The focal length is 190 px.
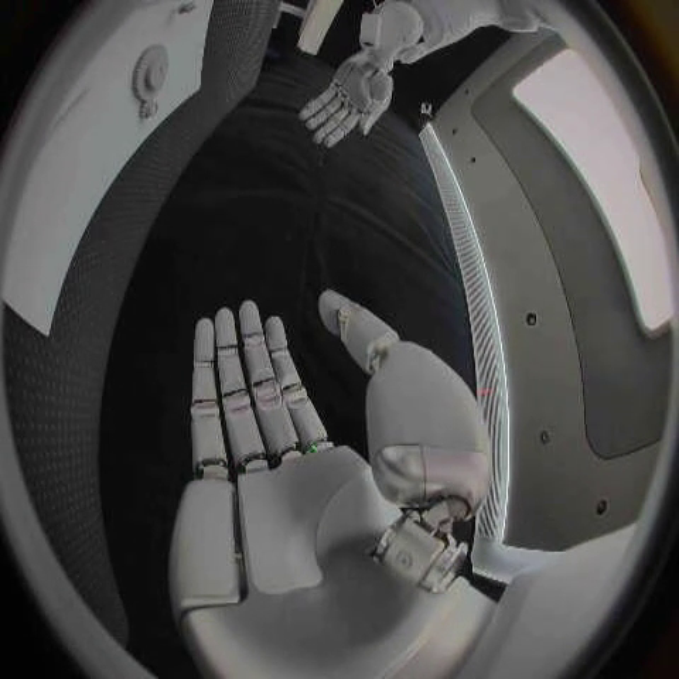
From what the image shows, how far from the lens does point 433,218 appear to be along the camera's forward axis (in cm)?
140.4

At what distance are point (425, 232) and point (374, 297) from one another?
0.801 meters

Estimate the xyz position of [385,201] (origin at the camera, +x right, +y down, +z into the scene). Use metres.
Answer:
(0.339, -0.737, 1.117)

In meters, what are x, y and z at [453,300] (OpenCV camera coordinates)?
(0.876, -0.225, 1.228)

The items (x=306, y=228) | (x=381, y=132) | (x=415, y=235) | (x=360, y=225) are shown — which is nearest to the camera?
(x=306, y=228)

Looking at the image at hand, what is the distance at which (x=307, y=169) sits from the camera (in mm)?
869

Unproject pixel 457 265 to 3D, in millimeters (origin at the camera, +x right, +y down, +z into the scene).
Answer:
(1074, -514, 1403)

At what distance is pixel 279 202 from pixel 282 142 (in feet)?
1.420

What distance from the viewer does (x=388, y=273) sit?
0.958m

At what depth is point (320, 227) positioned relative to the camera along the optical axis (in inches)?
31.50

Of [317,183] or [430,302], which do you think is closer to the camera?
[317,183]

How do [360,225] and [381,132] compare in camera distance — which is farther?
[381,132]

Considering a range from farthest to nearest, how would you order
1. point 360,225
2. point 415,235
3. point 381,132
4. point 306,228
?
1. point 381,132
2. point 415,235
3. point 360,225
4. point 306,228

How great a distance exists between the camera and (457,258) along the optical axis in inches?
55.25

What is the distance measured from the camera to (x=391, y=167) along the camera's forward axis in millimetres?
1296

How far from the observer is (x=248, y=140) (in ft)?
2.408

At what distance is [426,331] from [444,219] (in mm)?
1119

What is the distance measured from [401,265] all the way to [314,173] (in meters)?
0.644

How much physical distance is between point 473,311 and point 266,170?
1551 millimetres

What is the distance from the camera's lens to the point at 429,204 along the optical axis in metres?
1.445

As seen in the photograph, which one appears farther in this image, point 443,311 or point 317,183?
point 443,311

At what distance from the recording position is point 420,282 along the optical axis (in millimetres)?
1077

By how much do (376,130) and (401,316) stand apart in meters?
1.623
